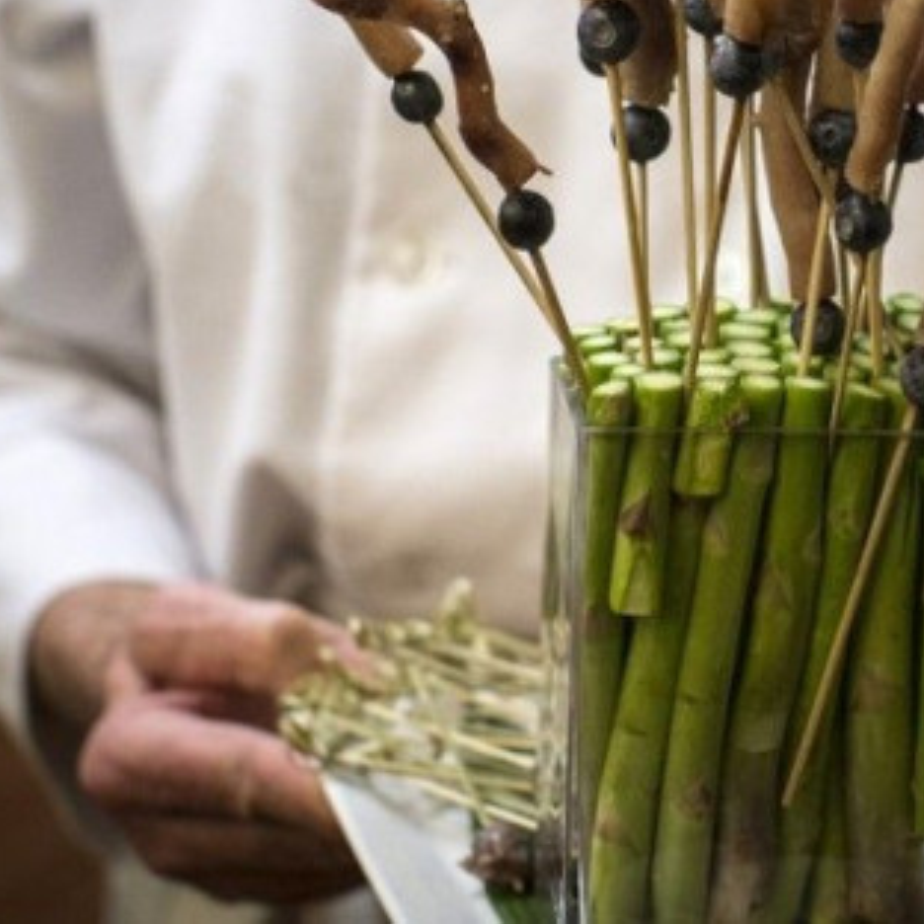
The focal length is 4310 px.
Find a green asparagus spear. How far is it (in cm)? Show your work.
Position in the image: (824, 626)
Edges: (789, 916), (866, 389)
Apparent size = √((866 − 789)² + (916 − 389)²) = 533 px
Real size ≈ 18.0 cm
Distance from the camera = focal length × real size / apparent size = 4310 × 18.0 / 533 = 145.6 cm
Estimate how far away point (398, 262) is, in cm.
187.3
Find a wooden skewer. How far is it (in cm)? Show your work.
Position in the image: (854, 605)
Edges: (789, 807), (872, 256)
Apparent size = √((872 − 789)² + (807 − 256)²) = 557 px
Real size ≈ 18.8 cm
Distance from the camera = focal length × real size / apparent size = 4310 × 18.8 / 557 = 145.5 cm
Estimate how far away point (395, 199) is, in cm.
187.7
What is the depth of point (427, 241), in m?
1.87
